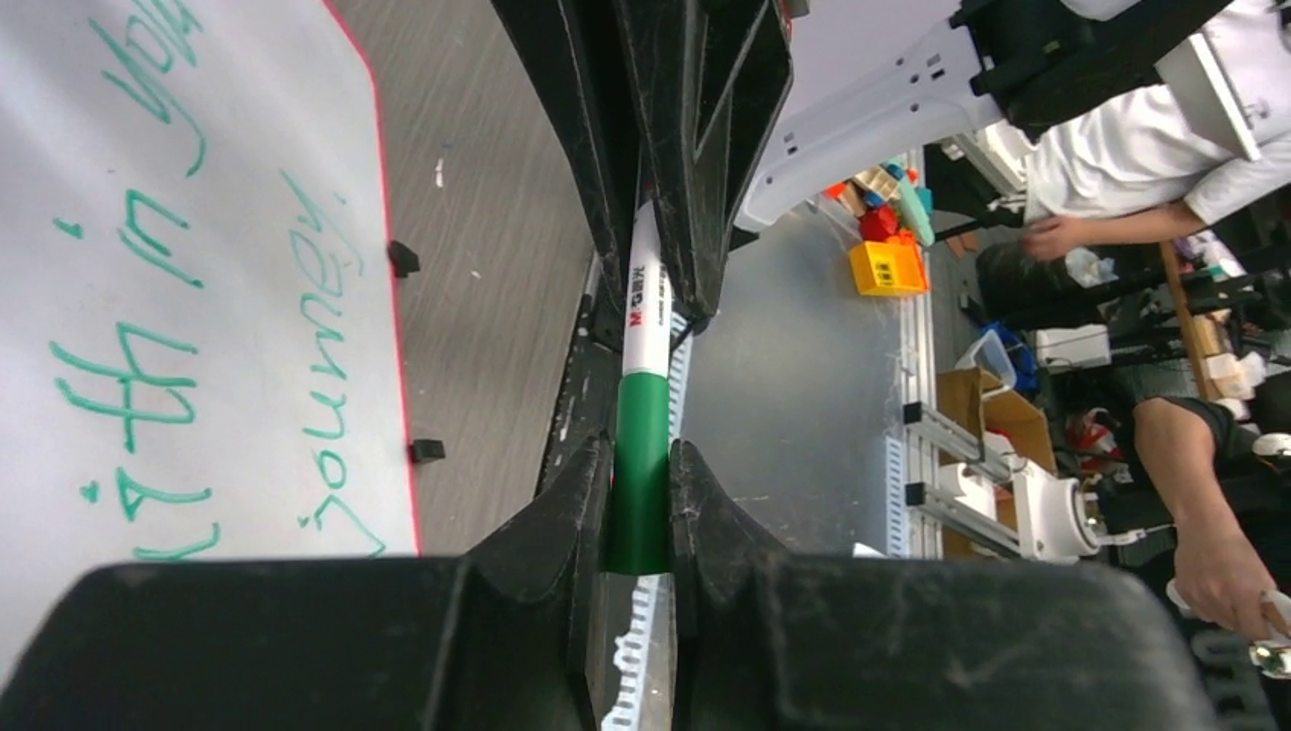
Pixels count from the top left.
Would you mind estimating how wide the marker is?

1.1cm.

Of the whiteboard near (x=203, y=422) and the marker, which lies nearer to the camera?

The marker.

